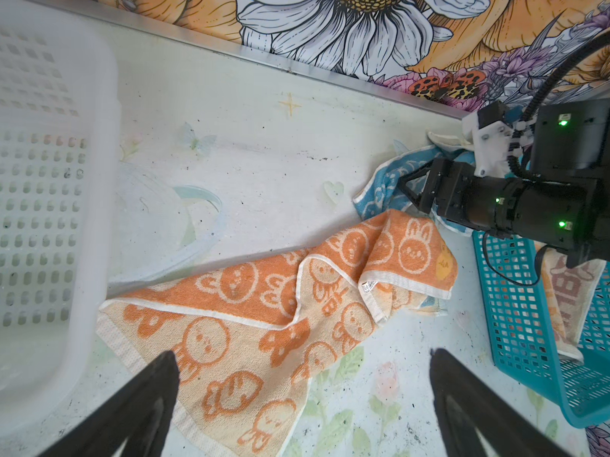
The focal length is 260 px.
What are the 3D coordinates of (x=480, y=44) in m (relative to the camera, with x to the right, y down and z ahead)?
(0.284, -0.278, 0.405)

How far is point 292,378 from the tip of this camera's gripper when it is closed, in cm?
24.3

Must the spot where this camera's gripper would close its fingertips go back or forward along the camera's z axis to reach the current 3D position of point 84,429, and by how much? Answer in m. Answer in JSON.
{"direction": "back", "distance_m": 0.032}

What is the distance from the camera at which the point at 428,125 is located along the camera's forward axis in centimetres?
48.7

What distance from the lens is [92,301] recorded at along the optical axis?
0.171 metres

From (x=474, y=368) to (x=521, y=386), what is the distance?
0.118 meters

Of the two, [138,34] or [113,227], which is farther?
[138,34]

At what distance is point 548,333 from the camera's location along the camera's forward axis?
0.341 m

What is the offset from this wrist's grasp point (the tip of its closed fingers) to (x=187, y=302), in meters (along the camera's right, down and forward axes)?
(-0.124, 0.025, 0.178)

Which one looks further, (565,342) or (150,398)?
(565,342)

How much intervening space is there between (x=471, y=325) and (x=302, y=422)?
0.315 m

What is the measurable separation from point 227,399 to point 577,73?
0.777m

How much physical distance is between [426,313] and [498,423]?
0.370m

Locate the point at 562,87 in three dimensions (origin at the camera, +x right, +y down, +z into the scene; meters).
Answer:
(0.528, -0.270, 0.516)

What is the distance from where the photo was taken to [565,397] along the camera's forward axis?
1.085ft

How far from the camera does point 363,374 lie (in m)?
0.345

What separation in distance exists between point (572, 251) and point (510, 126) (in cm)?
15.4

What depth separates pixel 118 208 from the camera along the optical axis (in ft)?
0.890

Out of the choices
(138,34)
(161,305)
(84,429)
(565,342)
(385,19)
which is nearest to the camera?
(84,429)

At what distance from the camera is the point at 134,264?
0.269m

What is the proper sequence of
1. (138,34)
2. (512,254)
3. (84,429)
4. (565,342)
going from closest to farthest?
(84,429), (138,34), (512,254), (565,342)

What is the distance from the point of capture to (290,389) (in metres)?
0.306

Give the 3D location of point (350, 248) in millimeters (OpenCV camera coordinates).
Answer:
(62, 25, 352)

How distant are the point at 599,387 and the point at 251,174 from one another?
61.3cm

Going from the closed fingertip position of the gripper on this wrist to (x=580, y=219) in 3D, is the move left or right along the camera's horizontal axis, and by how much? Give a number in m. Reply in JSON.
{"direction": "right", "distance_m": 0.234}

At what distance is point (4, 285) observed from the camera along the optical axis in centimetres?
22.8

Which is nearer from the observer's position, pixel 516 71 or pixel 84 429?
pixel 84 429
